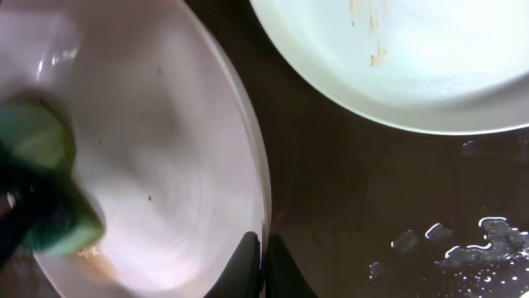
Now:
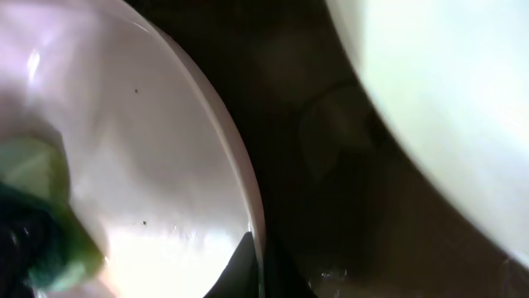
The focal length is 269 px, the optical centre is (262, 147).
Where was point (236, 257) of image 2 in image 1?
on the gripper
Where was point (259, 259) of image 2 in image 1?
on the gripper
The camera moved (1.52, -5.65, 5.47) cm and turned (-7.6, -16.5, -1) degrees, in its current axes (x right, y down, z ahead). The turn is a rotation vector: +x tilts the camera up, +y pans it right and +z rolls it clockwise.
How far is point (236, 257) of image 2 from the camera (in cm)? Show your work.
In image 1: it moves with the camera, so can't triangulate
Estimated depth ≈ 7.4 cm
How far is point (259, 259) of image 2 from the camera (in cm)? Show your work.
In image 1: it moves with the camera, so can't triangulate
Estimated depth ≈ 8.0 cm
